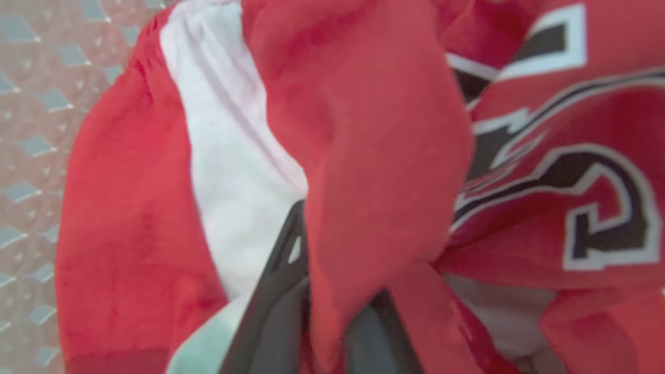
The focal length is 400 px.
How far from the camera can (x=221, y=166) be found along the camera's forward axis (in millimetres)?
92

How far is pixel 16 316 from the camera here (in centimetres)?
9.5

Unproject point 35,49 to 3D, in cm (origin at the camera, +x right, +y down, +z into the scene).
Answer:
(-6.4, -3.0, 8.0)

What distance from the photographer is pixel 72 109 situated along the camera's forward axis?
0.310 feet

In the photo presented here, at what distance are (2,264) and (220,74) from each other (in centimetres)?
7.0

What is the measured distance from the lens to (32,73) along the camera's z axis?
0.082m

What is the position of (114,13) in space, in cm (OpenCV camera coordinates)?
(-5.4, -4.3, 9.4)

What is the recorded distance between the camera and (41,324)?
102 mm

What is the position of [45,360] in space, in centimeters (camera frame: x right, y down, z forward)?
(-7.9, 4.8, 10.2)

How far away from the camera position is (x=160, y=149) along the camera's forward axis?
9.6 centimetres

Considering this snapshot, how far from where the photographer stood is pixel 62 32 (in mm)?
84

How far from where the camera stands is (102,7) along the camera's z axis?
0.297ft

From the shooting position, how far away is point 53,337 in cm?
10.7
